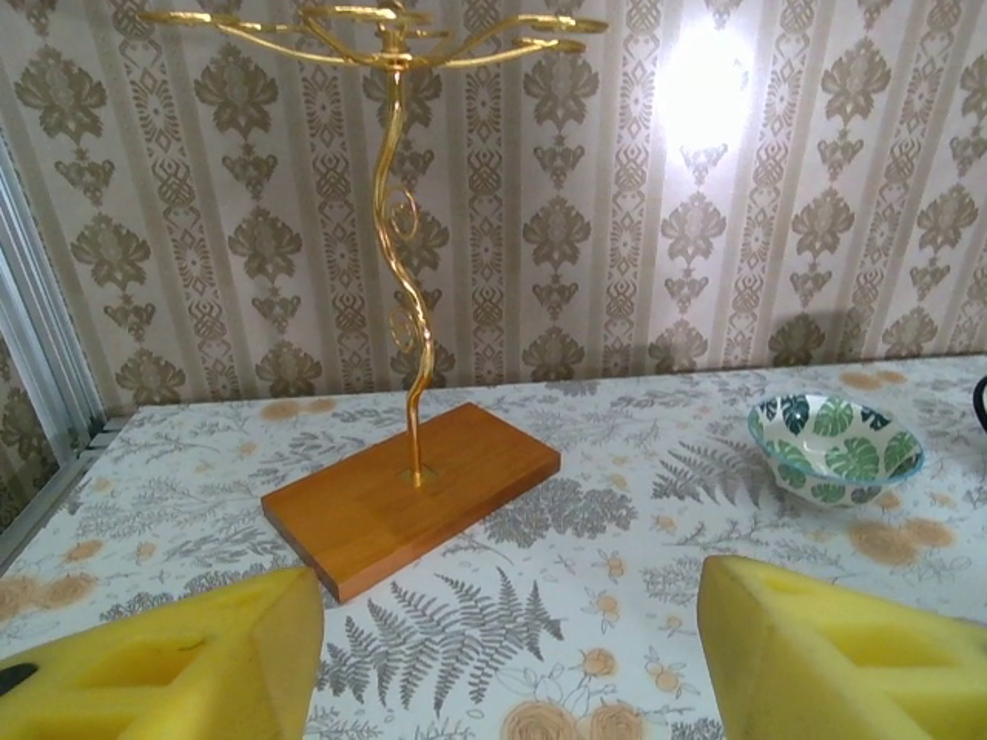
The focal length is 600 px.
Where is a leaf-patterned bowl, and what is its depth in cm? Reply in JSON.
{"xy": [835, 450], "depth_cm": 50.4}
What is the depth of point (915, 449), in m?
0.444
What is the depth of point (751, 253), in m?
0.631
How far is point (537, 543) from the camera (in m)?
0.439
